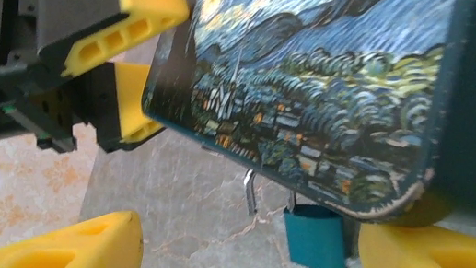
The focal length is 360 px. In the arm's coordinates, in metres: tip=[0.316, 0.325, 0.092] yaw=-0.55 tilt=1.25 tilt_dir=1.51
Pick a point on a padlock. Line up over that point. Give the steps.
Padlock: pixel (314, 227)
Spot straight below the gripper: (255, 227)
Gap right in the image ≈ -0.028 m, ignoring height (the point only appears right of the landing spot because of the viewpoint)
Gap up in the image ≈ 0.010 m
Image right, in the arm's axes = (cos(yaw), sin(yaw)) = (cos(-0.55), sin(-0.55)) = (0.853, -0.523)
Image up, in the arm's axes = (-sin(yaw), cos(yaw)) = (0.523, 0.853)
Move = gap right · image right + gap up · image up = -0.028 · (0.853, -0.523) + 0.010 · (0.523, 0.853) = (-0.019, 0.023) m
Target = tip + move = (0.316, 0.325) + (-0.019, 0.023) = (0.297, 0.348) m
Length of the move = √((-0.019)² + 0.023²) = 0.030 m
Lined up before the move (within 0.02 m)? 0.030 ≥ 0.02, so no
